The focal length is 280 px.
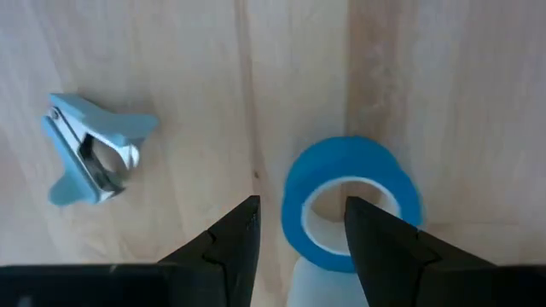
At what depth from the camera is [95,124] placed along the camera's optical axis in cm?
12.9

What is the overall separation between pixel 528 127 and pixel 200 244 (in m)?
0.151

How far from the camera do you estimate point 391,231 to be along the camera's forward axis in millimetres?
74

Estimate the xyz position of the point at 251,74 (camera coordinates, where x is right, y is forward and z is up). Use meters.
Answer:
(-0.011, 0.130, 0.038)

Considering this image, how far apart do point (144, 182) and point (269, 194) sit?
74mm

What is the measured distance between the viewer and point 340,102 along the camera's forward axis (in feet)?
0.428

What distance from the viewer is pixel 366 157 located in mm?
122

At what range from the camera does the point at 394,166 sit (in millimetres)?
124

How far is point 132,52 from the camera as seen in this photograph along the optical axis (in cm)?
13.1

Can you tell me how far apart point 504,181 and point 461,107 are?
0.158 feet

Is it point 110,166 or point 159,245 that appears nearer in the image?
point 110,166

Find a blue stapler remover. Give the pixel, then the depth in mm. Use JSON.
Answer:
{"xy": [90, 150], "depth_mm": 137}

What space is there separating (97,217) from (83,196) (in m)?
0.047

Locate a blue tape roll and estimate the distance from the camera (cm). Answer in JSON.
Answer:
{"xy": [345, 155], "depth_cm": 12.2}

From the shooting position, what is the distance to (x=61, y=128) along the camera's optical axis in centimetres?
13.2

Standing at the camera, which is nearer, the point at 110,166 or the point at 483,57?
the point at 483,57

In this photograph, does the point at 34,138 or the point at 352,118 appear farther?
the point at 34,138

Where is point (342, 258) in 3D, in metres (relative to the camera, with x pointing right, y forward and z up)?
(0.034, 0.138, -0.051)

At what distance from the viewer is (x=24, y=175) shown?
6.67 inches
